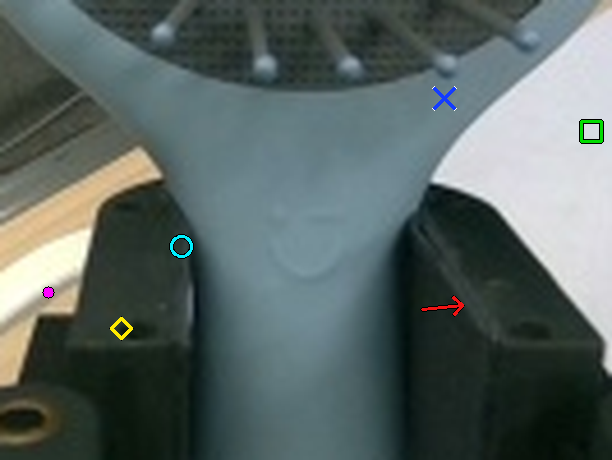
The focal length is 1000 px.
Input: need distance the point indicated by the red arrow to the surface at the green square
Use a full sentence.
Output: The actual distance between the point indicated by the red arrow and the surface at the green square is close to 38.6 centimeters.
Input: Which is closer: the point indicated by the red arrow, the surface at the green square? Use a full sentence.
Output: Of the point indicated by the red arrow and the surface at the green square, nearest the camera position is the point indicated by the red arrow.
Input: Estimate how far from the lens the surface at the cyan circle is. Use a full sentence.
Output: The estimated depth of the surface at the cyan circle from the camera is 9.2 centimeters.
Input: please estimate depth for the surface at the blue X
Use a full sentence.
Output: The camera's distance to the surface at the blue X comes out to 9.1 centimeters.
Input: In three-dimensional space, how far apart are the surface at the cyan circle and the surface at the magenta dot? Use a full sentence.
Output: The direct distance between the surface at the cyan circle and the surface at the magenta dot works out to 9.4 centimeters.
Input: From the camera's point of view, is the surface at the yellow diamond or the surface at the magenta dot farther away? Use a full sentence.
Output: As for the surface at the magenta dot and the surface at the yellow diamond, the farther away is the surface at the magenta dot.
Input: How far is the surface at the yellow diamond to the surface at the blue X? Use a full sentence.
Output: As the crow flies, the surface at the yellow diamond to the surface at the blue X is 3.5 centimeters.
